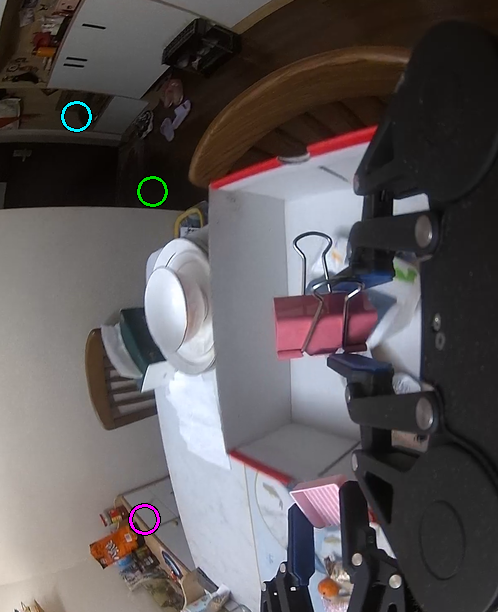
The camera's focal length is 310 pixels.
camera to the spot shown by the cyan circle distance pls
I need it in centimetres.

203.3

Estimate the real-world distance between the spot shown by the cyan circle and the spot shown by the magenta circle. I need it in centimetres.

294.6

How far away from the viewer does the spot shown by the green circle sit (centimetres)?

219.5

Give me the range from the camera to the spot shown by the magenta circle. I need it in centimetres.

102.2

